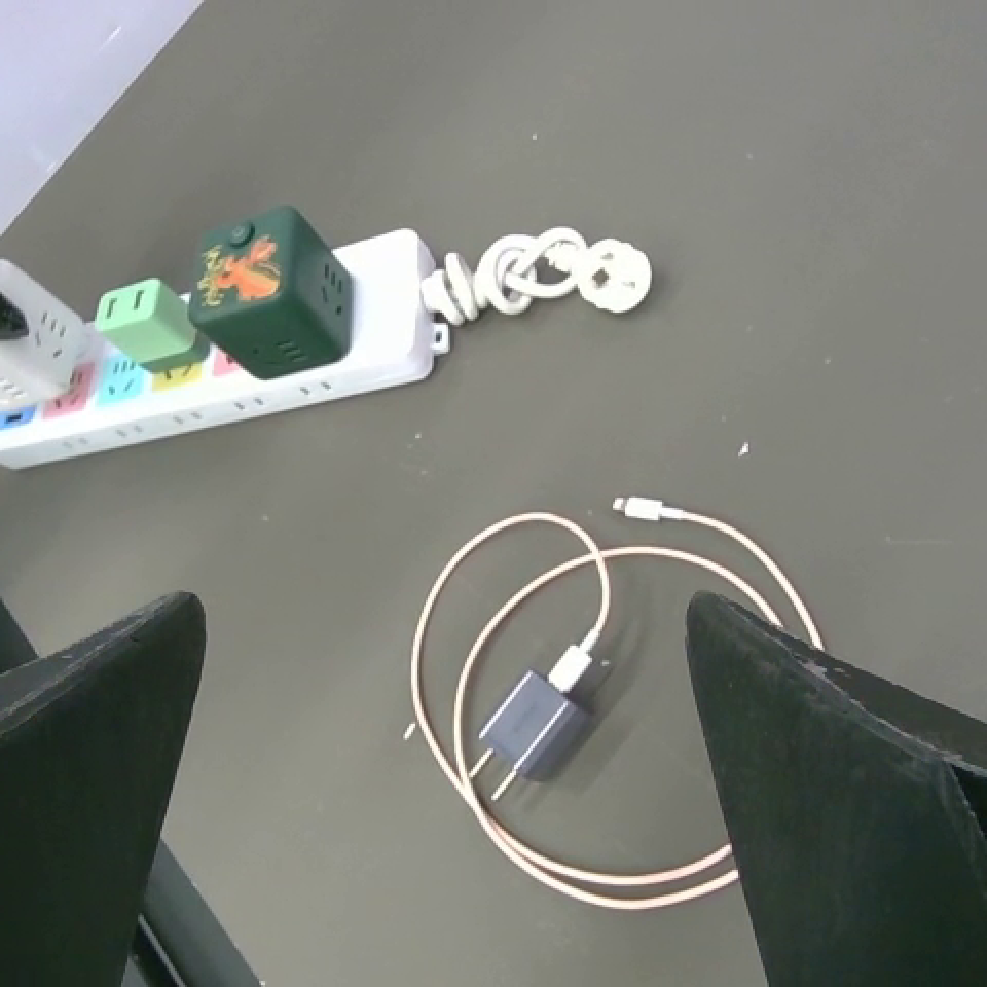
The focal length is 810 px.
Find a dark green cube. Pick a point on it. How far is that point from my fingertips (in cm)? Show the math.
Where the fingertips would meet: at (444, 609), depth ≈ 14.9 cm
Dark green cube: at (270, 297), depth ≈ 35.6 cm
Forward = object depth - fingertip depth = 35.6 - 14.9 = 20.7 cm
Right of the fingertips ≈ -8.2 cm
Down from the fingertips ≈ -11.0 cm
Straight-line distance = √(forward² + right² + down²) = √(20.7² + (-8.2)² + (-11.0)²) = 24.8 cm
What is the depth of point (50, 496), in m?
0.497
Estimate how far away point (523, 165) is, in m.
0.448
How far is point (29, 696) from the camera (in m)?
0.092
